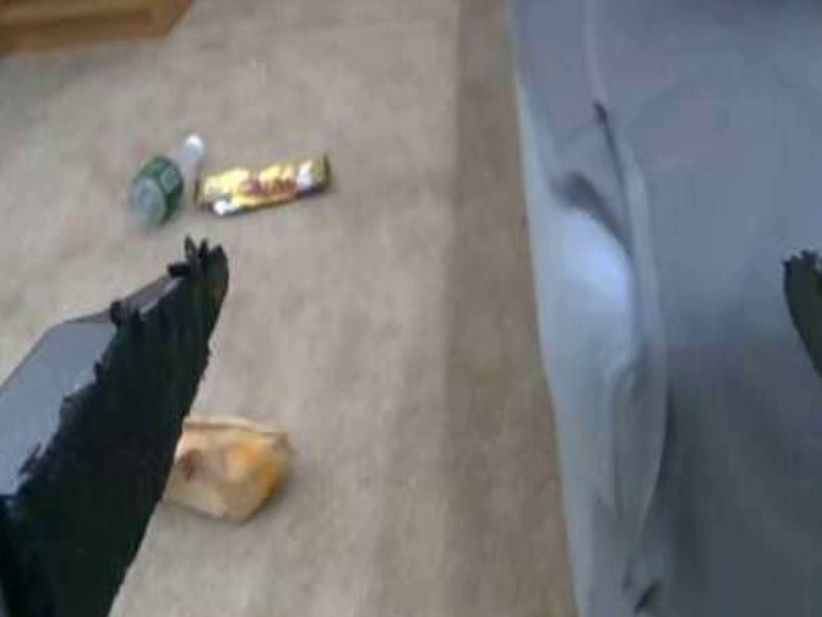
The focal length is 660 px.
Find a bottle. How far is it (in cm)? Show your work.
Pixel: (159, 189)
Edge pixels: (135, 216), (202, 140)
Apparent size = sqrt((202 - 135)^2 + (216 - 140)^2) = 101 px
True size: about 15.9 cm
Depth = focal length * true size / apparent size = 660 * 15.9 / 101 = 103.9 cm
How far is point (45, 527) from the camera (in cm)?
7.1
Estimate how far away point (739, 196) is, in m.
0.359
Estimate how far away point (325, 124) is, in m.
1.183
